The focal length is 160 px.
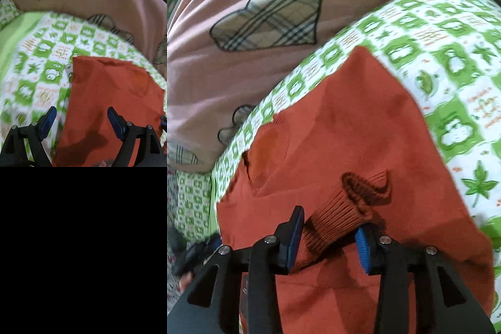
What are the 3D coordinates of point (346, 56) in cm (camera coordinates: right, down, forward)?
(1.8, -14.9, 17.4)

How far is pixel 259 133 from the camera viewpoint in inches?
9.75

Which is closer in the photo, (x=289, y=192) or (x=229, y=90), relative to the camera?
(x=289, y=192)

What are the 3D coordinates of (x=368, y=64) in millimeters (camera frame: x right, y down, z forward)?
(31, -91, 117)

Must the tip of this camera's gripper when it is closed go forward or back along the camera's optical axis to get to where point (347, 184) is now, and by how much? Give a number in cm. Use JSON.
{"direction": "back", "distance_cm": 2.6}

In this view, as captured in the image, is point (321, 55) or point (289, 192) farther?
point (321, 55)

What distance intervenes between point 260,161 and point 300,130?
0.10 meters

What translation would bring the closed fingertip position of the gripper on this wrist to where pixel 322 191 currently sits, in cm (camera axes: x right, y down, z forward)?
(-0.6, -1.6, 1.9)

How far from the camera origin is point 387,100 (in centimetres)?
11.2

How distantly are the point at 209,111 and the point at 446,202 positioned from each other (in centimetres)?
44.0

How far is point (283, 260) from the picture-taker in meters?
0.06

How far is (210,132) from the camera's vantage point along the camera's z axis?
33.7 centimetres

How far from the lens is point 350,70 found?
0.12m

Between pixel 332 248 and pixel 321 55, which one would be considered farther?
pixel 321 55

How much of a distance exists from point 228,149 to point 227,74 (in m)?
0.22

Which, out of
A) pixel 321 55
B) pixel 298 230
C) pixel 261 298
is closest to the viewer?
pixel 261 298

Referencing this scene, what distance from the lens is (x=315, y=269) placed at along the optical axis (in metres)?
0.13

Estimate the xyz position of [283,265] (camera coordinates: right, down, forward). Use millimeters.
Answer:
(-23, 46, 62)

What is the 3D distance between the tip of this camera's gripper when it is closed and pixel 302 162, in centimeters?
7.0

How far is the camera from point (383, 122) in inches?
4.61

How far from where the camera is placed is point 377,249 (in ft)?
0.24

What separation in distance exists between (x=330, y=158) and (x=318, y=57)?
17.8cm

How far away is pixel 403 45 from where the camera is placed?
0.376 ft

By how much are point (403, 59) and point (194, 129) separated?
48.4 centimetres

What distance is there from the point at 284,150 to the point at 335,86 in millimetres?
111

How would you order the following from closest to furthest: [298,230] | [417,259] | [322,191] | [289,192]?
[417,259] < [298,230] < [322,191] < [289,192]

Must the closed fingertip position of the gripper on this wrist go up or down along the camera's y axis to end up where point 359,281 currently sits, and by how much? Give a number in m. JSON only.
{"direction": "down", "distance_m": 0.056}
